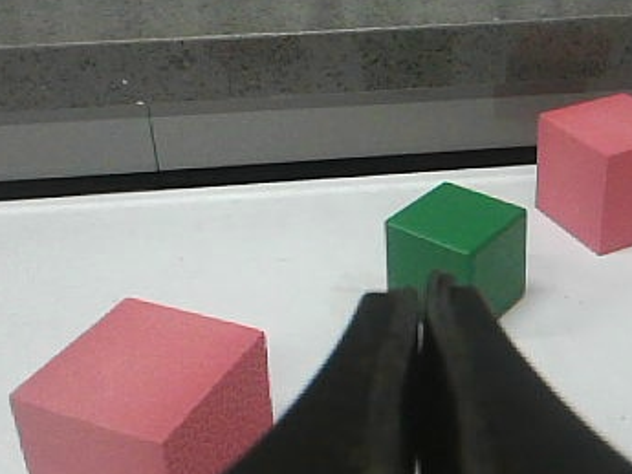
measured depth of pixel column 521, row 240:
41 centimetres
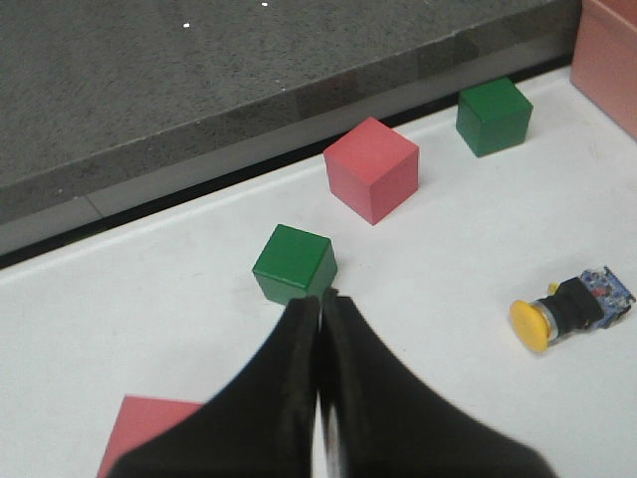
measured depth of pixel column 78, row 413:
38 centimetres
